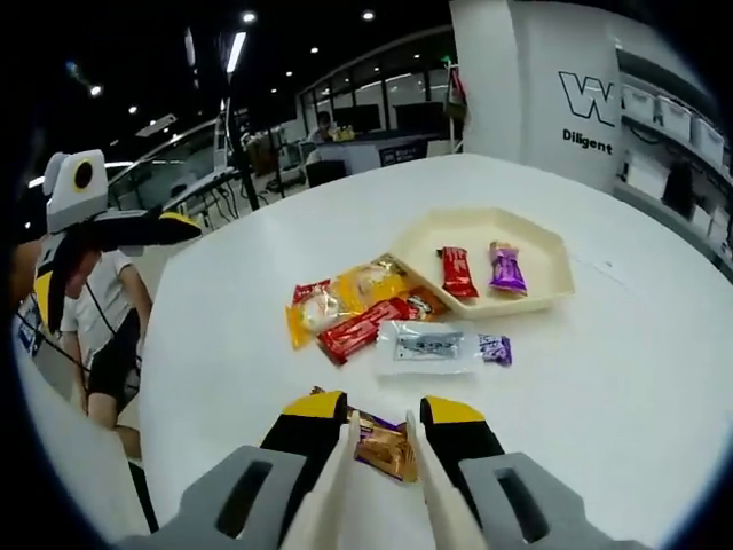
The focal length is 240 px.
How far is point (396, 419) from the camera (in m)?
0.146
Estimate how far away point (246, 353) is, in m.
0.204
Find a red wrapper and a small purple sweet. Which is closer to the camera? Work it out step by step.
Red wrapper: at (355, 332), depth: about 19.6 cm
Small purple sweet: at (495, 348), depth: about 17.1 cm
Compare the depths: 17.1 < 19.6
Closer to the camera: small purple sweet
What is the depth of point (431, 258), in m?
0.280
